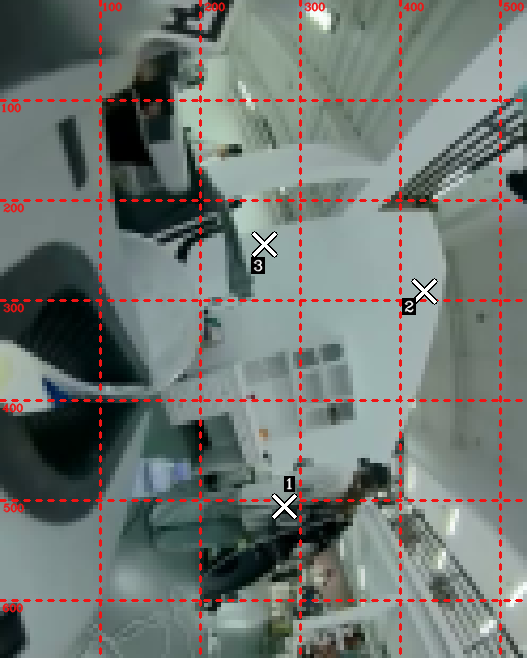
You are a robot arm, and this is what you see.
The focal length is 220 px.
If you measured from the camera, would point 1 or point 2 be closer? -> point 1
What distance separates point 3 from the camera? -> approximately 2.43 m
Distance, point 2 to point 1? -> approximately 2.85 m
